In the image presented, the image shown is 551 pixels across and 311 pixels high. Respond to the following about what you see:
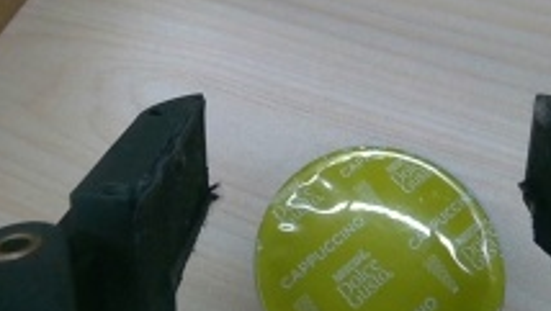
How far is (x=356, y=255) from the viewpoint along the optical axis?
11.9cm

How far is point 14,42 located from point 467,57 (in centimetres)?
15.3

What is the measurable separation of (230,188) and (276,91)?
0.036 metres

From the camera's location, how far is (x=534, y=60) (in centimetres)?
18.2

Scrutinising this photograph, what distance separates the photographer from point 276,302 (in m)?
0.116

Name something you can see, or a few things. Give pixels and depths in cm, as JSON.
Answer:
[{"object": "yellow-green-lidded capsule", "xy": [379, 273], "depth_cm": 11.7}]

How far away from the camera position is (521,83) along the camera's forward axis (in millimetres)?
178

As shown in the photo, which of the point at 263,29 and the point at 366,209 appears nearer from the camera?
the point at 366,209

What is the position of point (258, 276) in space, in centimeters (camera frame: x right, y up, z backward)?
(-0.3, -2.5, -11.9)

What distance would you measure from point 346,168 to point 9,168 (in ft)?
0.342

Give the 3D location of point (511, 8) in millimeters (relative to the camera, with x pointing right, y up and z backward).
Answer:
(85, 53, -192)

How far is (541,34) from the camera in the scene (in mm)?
186

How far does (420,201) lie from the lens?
12.3 cm

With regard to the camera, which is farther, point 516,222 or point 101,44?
point 101,44

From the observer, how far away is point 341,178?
127 mm

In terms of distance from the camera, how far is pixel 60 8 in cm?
19.8

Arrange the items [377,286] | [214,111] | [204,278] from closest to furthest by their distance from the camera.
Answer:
[377,286], [204,278], [214,111]

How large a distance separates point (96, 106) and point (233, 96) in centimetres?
4.3
